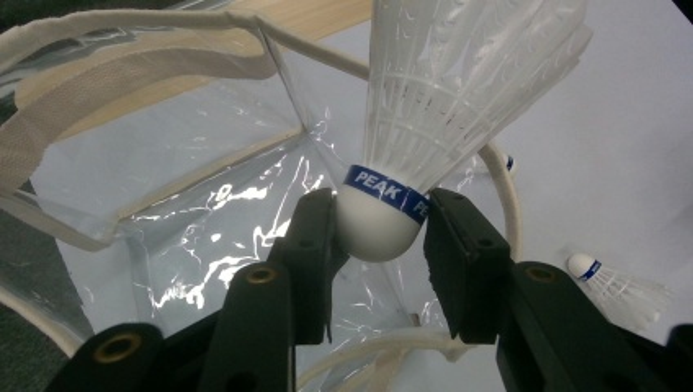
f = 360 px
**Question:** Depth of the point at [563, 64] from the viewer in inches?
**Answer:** approx. 3.6 in

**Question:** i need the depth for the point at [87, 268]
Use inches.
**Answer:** approx. 12.8 in

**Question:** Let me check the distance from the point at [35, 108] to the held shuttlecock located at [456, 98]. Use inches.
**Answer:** approx. 8.7 in

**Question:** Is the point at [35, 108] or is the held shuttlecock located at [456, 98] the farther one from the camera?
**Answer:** the point at [35, 108]

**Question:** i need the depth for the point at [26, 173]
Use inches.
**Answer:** approx. 7.8 in

